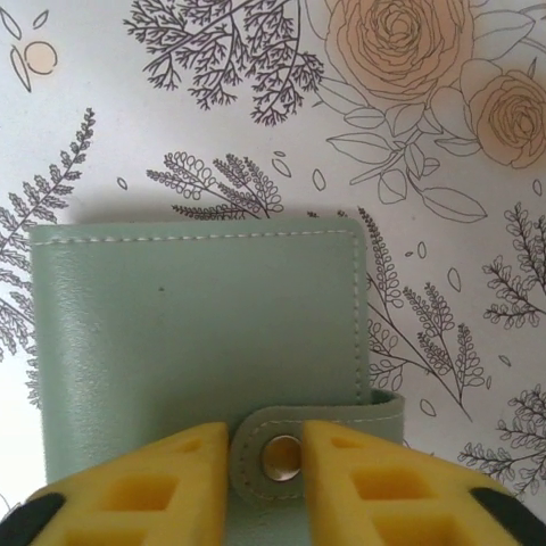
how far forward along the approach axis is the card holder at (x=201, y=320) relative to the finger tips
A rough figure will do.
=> To be level with the card holder at (x=201, y=320), the gripper must still advance 1cm.
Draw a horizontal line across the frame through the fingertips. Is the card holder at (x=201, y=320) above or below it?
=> The card holder at (x=201, y=320) appears above the fingertips in the frame.
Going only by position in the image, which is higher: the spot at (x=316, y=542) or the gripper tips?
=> The gripper tips are higher in the image.
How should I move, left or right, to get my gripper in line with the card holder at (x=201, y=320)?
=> Measured against the claw, the card holder at (x=201, y=320) lies left.
